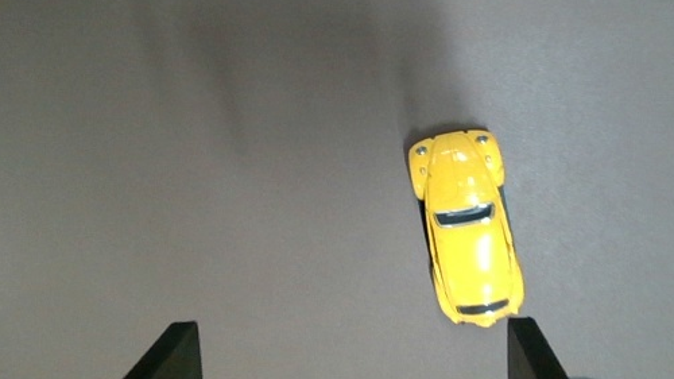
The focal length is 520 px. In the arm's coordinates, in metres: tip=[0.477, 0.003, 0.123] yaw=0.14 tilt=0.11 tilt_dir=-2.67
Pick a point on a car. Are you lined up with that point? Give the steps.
Car: at (467, 225)
Going straight down, the gripper lands at: (390, 210)
Error right in the picture ≈ 0.040 m
Error up in the picture ≈ 0.002 m
Picture right, in the arm's axes = (cos(yaw), sin(yaw)) = (cos(0.14), sin(0.14)) = (0.990, 0.140)
Picture up, in the arm's axes = (-sin(yaw), cos(yaw)) = (-0.140, 0.990)
Move = error right · picture right + error up · picture up = 0.040 · (0.990, 0.140) + 0.002 · (-0.140, 0.990) = (0.039, 0.008) m
Target = tip + move = (0.477, 0.003) + (0.039, 0.008) = (0.516, 0.011) m
Distance to move = √(0.039² + 0.008²) = 0.040 m
Lined up (within 0.02 m)? 0.040 ≥ 0.02, so no
